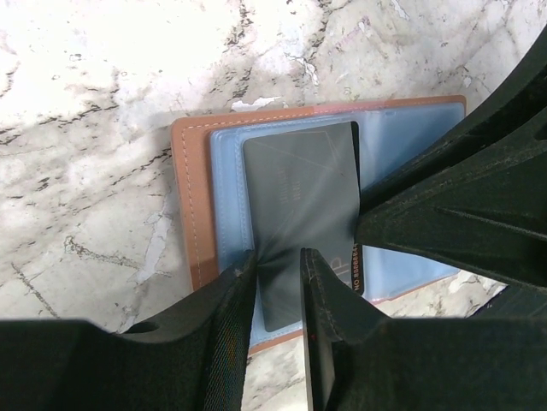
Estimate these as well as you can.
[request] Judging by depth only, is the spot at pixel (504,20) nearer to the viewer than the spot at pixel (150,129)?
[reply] no
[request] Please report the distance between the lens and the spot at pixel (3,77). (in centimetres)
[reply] roughly 11.2 cm
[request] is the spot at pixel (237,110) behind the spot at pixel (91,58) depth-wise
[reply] yes
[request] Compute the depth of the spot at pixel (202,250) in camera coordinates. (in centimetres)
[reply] roughly 14.1 cm
